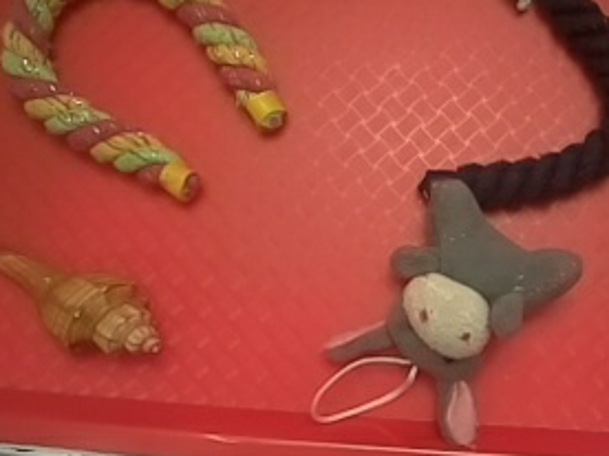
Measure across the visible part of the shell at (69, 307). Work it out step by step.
Real size ≈ 2.7 cm
Opposite edges: (60, 347), (77, 275)
Size in pixels = √((77 - 60)² + (347 - 275)²) = 74 px
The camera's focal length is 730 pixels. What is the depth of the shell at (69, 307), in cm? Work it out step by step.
Distance = focal length × real size / size in pixels = 730 × 2.7 / 74 = 26.6 cm
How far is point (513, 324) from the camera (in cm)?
24.5
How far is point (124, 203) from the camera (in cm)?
28.1
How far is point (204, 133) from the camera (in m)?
0.28
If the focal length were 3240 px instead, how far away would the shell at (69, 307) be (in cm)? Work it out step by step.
Distance = focal length × real size / size in pixels = 3240 × 2.7 / 74 = 118.2 cm
